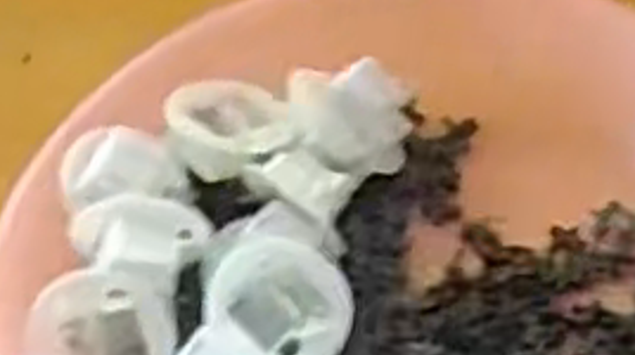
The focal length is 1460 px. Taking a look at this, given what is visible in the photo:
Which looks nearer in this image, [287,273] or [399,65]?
[287,273]

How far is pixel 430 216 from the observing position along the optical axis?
1.254 ft

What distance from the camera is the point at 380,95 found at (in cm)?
37.5

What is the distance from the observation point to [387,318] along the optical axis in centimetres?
35.9

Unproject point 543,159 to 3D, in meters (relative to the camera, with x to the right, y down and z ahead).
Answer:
(0.060, -0.005, 0.384)

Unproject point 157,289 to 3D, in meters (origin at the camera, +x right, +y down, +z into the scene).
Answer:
(-0.037, 0.026, 0.347)

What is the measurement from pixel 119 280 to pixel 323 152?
2.48 inches

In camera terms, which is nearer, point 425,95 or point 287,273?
point 287,273

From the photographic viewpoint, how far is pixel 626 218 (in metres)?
0.369

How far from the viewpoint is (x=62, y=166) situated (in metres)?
0.366

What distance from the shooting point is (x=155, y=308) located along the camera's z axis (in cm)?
34.3

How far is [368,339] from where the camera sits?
356 mm

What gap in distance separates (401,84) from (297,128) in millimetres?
37

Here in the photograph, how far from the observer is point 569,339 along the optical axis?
34.9 cm

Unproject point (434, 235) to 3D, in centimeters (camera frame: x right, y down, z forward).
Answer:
(3.0, 1.5, 37.6)

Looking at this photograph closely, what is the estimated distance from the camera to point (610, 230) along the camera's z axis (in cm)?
36.9

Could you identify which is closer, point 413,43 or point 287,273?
point 287,273

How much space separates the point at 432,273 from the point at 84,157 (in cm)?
9.0

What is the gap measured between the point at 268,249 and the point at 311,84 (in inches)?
2.14

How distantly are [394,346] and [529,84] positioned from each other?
0.084m
